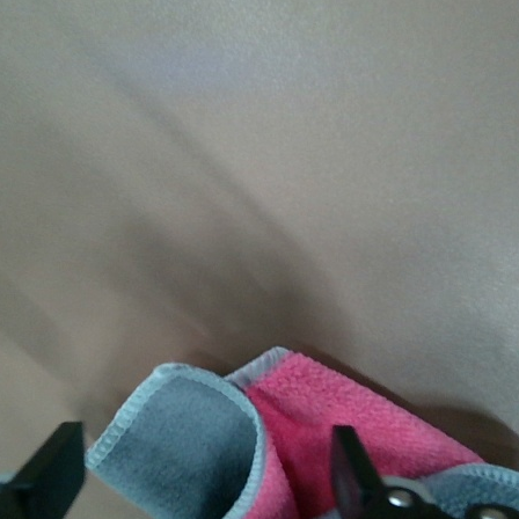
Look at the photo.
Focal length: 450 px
Lining my fingers up with the towel located at column 221, row 457 takes a sideways move of 0.3 centimeters right.
From where the picture was taken, the towel located at column 221, row 457 is about 16.7 centimeters away.
